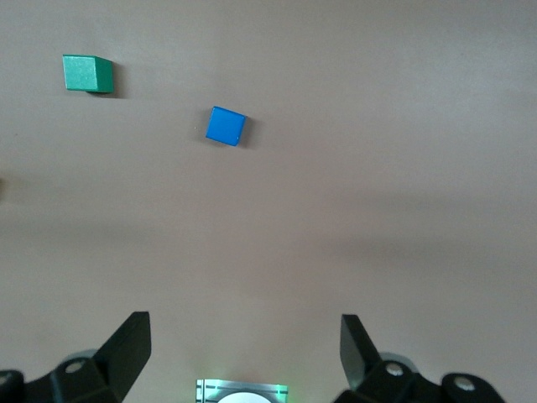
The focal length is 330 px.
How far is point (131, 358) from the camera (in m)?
0.129
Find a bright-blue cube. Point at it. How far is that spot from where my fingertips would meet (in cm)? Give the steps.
Where the fingertips would meet: at (249, 321), depth ~ 16.4 cm
Bright-blue cube: at (226, 123), depth ~ 49.8 cm
Forward = object depth - fingertip depth = 49.8 - 16.4 = 33.4 cm
Right of the fingertips ~ -5.6 cm
Down from the fingertips ~ -18.1 cm
Distance = sqrt(forward**2 + right**2 + down**2) = sqrt(33.4**2 + (-5.6)**2 + (-18.1)**2) = 38.4 cm
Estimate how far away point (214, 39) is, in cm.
50.9
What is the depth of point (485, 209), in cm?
57.9
